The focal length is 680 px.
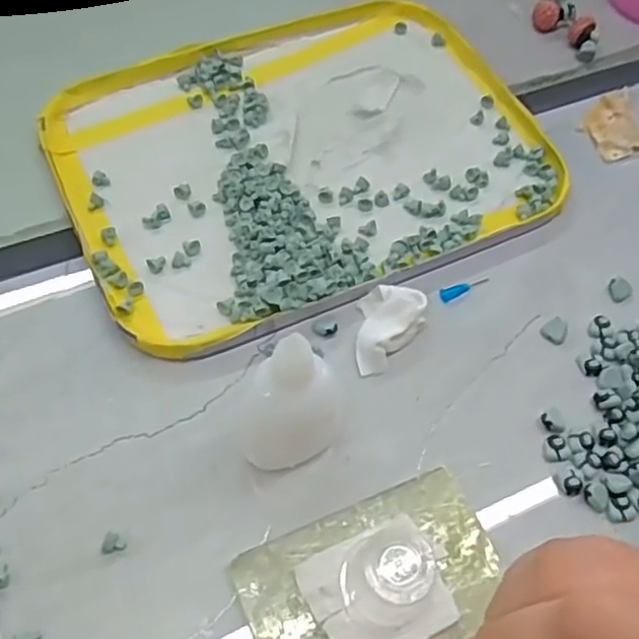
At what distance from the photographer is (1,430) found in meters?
0.310

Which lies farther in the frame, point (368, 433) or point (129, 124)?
point (129, 124)

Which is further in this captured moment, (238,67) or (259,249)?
(238,67)

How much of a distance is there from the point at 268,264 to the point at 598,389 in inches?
6.94

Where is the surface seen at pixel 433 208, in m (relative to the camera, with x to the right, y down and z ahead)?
(0.064, -0.063, 0.381)

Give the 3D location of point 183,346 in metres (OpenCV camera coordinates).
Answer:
(-0.065, 0.013, 0.324)

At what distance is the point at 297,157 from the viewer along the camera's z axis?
1.310 ft

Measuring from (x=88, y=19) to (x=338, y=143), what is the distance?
0.336 metres

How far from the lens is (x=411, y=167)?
0.401 meters

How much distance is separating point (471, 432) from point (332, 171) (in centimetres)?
17.1

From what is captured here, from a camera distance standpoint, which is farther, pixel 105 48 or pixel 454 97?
pixel 105 48

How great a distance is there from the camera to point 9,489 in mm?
295

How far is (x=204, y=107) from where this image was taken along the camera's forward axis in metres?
0.416

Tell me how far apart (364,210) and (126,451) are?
0.183 meters

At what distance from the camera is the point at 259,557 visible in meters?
0.282

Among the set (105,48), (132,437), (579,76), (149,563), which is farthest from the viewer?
(105,48)

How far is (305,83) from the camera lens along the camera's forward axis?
42.8 cm

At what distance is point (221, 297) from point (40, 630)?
0.167 meters

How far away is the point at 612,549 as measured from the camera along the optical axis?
0.187 m

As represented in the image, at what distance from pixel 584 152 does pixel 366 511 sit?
0.272 m

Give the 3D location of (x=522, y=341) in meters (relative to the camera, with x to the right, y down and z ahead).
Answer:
(0.105, 0.011, 0.349)

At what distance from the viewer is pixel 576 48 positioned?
469 millimetres

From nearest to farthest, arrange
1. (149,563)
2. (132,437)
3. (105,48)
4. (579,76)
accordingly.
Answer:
(149,563), (132,437), (579,76), (105,48)
